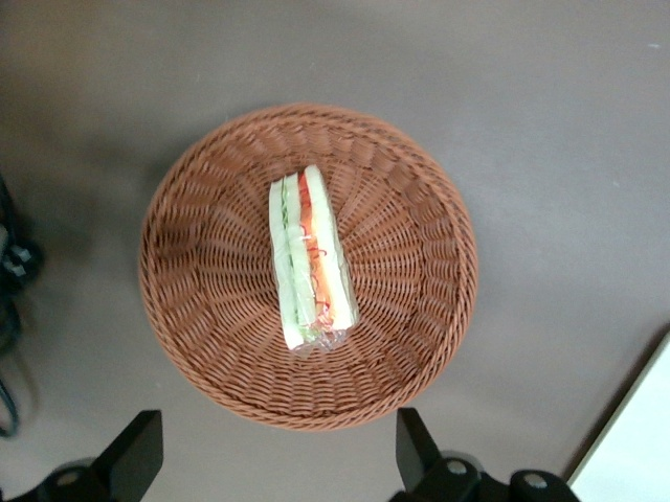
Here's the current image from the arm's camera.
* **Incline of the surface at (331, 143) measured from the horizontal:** 58 deg
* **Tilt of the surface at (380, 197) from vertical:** 77 deg
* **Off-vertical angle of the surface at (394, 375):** 31 deg
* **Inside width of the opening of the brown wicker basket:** 27.4 centimeters
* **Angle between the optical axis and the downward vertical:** 12 deg
